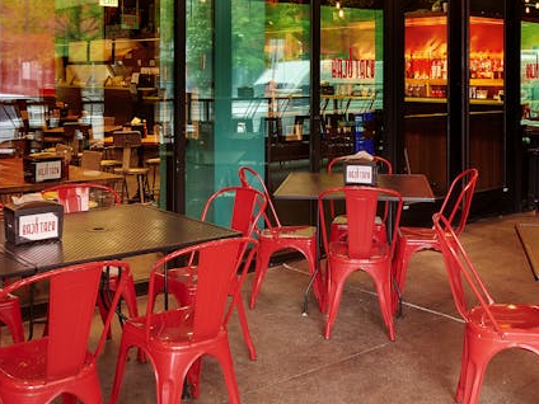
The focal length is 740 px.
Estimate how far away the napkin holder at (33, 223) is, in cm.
333.6
